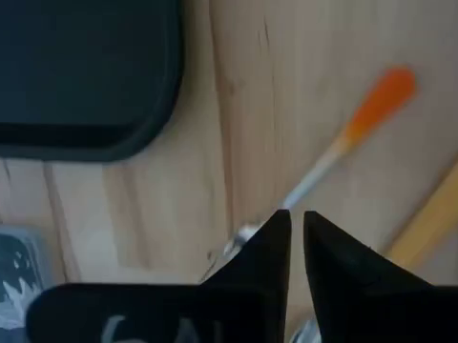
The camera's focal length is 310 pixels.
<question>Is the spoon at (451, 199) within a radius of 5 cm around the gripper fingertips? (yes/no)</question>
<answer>no</answer>
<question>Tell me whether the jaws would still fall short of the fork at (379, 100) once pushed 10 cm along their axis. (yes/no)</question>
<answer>no</answer>
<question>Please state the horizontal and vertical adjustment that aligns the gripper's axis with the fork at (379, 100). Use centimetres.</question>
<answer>4.4 cm right, 3.7 cm up</answer>
